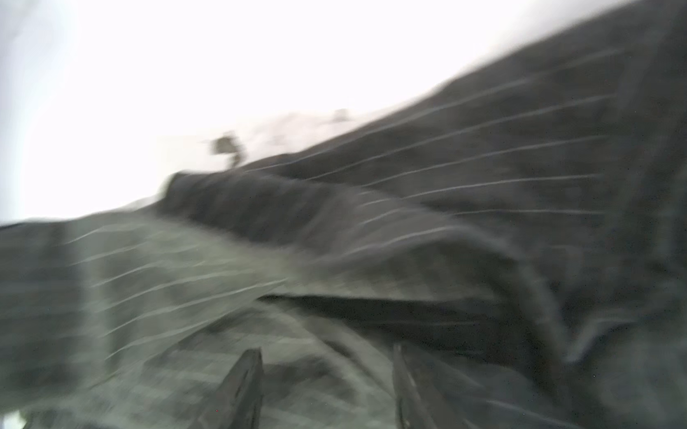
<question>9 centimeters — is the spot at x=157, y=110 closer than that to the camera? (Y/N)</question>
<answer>N</answer>
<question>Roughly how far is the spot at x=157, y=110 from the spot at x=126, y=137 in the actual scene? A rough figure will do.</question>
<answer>5 centimeters</answer>
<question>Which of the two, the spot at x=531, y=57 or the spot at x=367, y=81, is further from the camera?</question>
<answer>The spot at x=367, y=81</answer>
